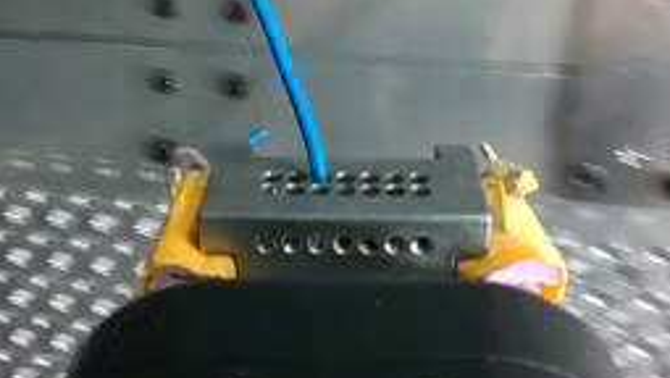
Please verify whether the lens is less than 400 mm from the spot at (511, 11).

Yes.

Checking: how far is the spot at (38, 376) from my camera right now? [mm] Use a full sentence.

The depth of the spot at (38, 376) is 378 mm.

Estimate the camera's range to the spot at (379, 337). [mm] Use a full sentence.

The depth of the spot at (379, 337) is 82 mm.

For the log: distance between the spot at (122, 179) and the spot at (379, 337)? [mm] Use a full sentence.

Measured point to point, the spot at (122, 179) and the spot at (379, 337) are 277 mm apart.

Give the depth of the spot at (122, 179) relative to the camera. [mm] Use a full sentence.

In camera coordinates, the spot at (122, 179) has a depth of 341 mm.

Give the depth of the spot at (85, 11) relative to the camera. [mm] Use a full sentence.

The estimated depth of the spot at (85, 11) from the camera is 323 mm.

